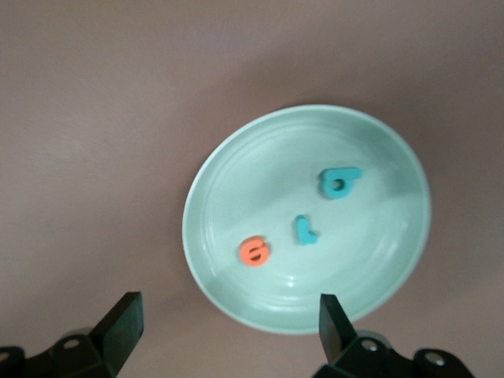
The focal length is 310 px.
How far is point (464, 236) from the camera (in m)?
0.28
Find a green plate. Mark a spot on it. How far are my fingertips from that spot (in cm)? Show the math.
Where the fingertips would meet: pixel (233, 301), depth: about 16.4 cm
Green plate: pixel (346, 260), depth: about 27.8 cm
Forward = object depth - fingertip depth = 27.8 - 16.4 = 11.4 cm
Right of the fingertips: about 9.6 cm
Down from the fingertips: about 0.4 cm
Straight-line distance = sqrt(forward^2 + right^2 + down^2) = sqrt(11.4^2 + 9.6^2 + 0.4^2) = 14.9 cm
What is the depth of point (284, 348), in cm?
31.4
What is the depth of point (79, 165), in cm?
24.1
